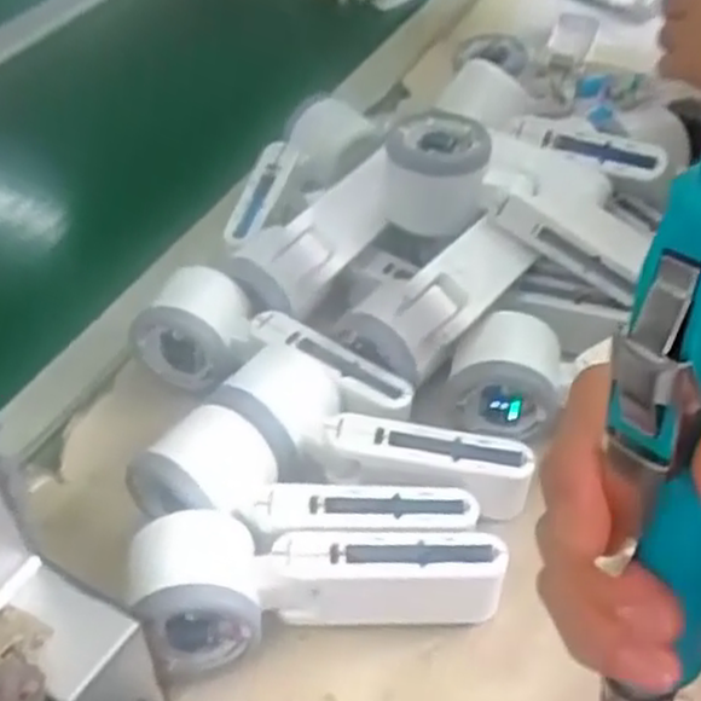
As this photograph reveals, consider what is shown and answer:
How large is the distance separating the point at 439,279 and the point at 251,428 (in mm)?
124

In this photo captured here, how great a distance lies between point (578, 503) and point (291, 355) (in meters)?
0.284

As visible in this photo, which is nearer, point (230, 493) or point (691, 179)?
point (691, 179)

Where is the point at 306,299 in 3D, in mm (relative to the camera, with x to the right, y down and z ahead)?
(-25, -29, 543)

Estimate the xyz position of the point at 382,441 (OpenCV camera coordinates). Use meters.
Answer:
(0.016, 0.045, 0.462)

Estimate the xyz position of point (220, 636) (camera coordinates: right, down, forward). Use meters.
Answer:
(-0.056, 0.123, 0.410)

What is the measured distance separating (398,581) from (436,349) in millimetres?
131

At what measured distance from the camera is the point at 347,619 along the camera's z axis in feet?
1.410

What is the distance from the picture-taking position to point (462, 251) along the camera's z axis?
1.649ft

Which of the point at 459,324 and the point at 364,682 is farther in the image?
the point at 459,324

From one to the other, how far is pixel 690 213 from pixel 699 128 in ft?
1.632

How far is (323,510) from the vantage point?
17.22 inches

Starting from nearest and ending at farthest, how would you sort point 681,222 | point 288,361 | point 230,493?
point 681,222 < point 230,493 < point 288,361

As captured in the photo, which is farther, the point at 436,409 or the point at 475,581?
the point at 436,409

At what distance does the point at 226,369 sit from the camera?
53.0 cm

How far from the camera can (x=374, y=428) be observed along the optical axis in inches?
18.43

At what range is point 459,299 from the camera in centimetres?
49.2

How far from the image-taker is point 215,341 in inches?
20.41

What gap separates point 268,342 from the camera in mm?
514

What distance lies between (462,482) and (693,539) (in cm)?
21.8

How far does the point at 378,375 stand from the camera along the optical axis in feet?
1.649

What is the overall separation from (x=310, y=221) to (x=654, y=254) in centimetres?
34.2

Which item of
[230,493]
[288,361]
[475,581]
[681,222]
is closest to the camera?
[681,222]
